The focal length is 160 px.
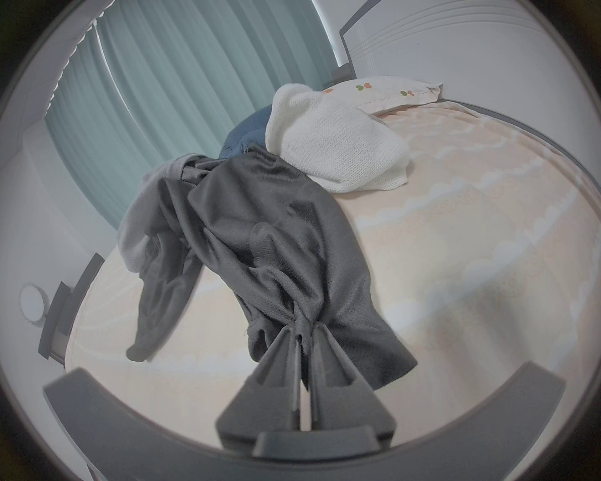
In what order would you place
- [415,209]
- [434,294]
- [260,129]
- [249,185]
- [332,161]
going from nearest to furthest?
1. [434,294]
2. [415,209]
3. [332,161]
4. [249,185]
5. [260,129]

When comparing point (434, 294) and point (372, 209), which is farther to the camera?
point (372, 209)

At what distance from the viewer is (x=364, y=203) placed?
0.469 ft

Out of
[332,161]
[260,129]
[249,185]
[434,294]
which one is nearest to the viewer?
[434,294]

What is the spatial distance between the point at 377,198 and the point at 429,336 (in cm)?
11.9

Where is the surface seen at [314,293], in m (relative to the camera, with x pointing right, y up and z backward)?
(0.008, -0.029, -0.088)

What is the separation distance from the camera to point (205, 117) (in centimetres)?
99.0

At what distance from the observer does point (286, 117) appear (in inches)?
5.24

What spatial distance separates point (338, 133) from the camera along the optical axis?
0.421 ft

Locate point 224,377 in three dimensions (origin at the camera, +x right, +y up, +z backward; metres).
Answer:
(-0.051, -0.092, -0.083)

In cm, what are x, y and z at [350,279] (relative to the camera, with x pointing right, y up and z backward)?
(3.0, -2.2, -9.1)

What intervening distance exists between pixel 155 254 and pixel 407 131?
0.479 m

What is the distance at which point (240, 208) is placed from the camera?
0.145 metres

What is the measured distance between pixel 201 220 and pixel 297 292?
5.34 inches

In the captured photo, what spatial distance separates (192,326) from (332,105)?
24.6 cm

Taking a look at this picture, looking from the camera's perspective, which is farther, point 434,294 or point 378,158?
point 378,158

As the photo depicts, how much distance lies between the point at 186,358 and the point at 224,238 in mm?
111

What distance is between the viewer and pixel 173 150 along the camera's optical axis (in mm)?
1116

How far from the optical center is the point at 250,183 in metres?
0.159

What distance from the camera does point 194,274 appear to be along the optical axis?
16.2 centimetres

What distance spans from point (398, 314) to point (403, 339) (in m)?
0.013

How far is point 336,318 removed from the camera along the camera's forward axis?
82mm
